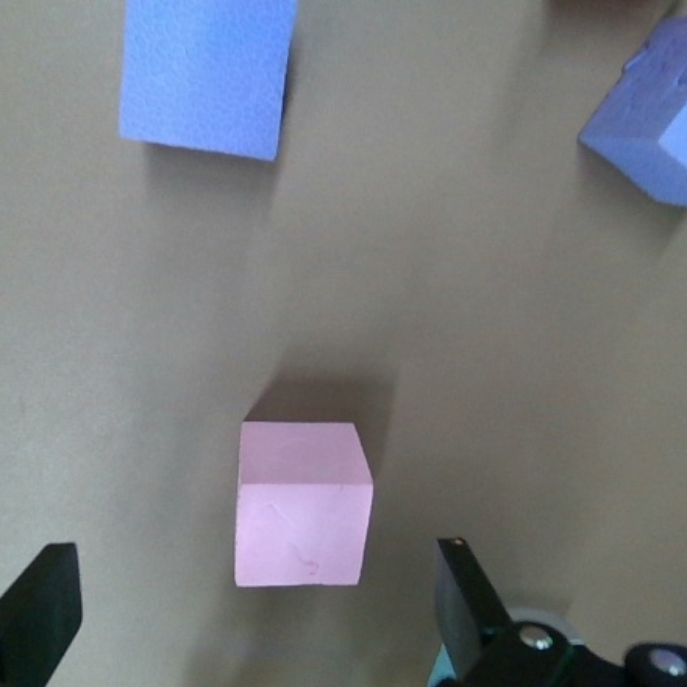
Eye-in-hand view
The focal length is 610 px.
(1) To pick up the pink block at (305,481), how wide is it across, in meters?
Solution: 0.062 m
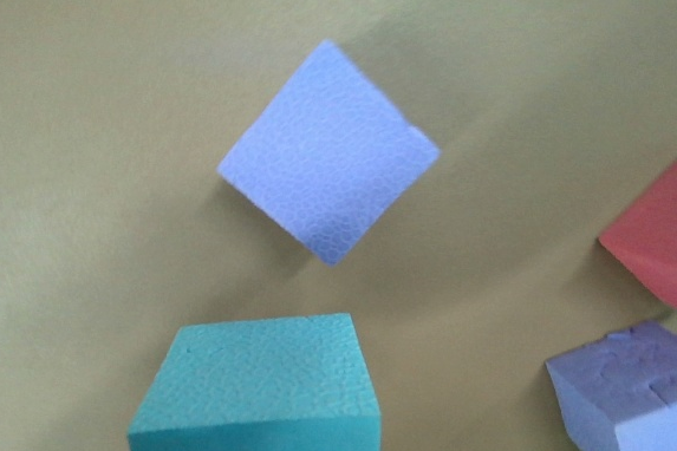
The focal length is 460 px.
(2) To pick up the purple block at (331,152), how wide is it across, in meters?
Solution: 0.056 m
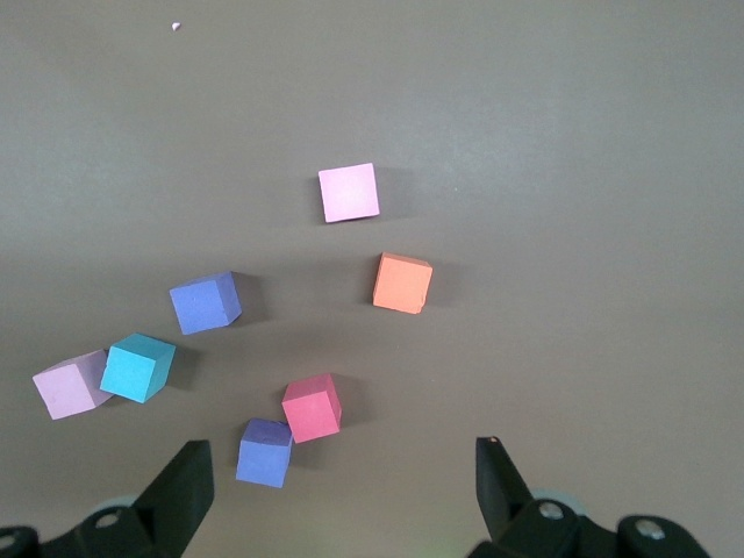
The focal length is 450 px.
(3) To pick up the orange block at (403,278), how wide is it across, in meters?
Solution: 0.060 m
